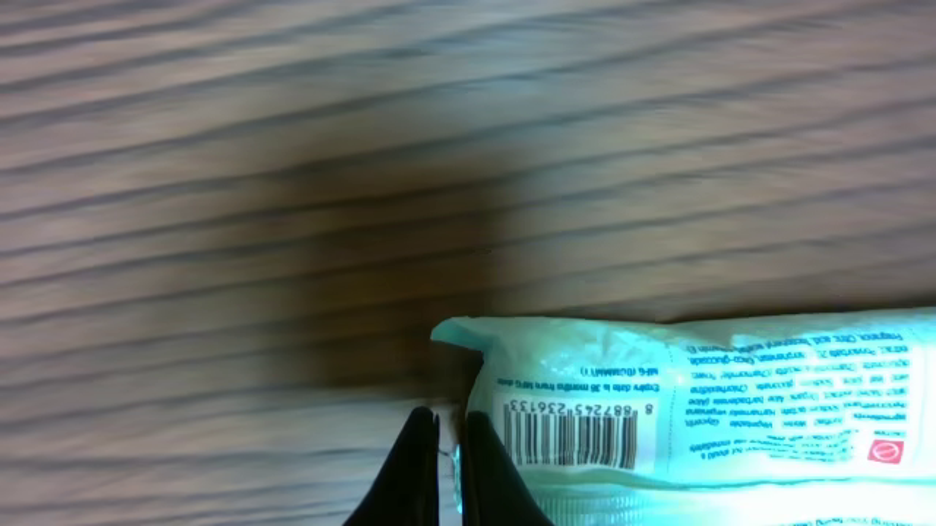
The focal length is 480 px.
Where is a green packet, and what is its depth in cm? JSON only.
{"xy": [710, 406], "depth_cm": 10.6}
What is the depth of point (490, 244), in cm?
10.2
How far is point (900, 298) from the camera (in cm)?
11.0
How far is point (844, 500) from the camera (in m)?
0.11
